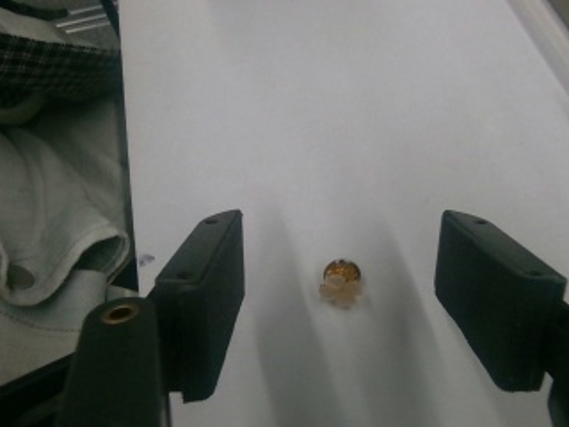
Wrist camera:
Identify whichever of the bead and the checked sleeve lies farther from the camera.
the checked sleeve
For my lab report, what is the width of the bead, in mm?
12 mm
